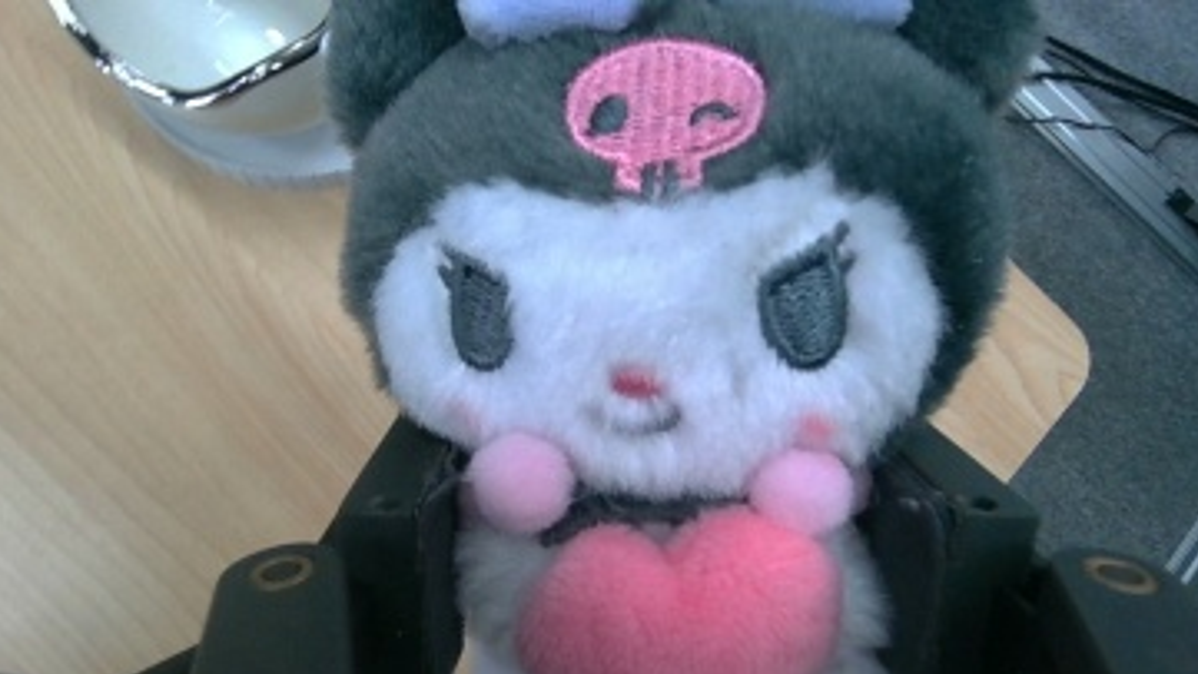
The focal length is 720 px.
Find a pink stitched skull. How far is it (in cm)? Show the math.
Pixel: (665, 104)
Edge pixels: (565, 116), (761, 116)
Size in pixels = 761 - 565 = 196 px
Actual size: about 1.9 cm
Depth = focal length * actual size / size in pixels = 720 * 1.9 / 196 = 7.0 cm
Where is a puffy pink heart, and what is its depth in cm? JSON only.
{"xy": [678, 639], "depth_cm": 7.2}
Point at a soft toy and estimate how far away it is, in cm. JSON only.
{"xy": [665, 363], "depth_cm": 7.4}
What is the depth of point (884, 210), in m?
0.07
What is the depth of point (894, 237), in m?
0.07
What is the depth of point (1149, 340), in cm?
110.9
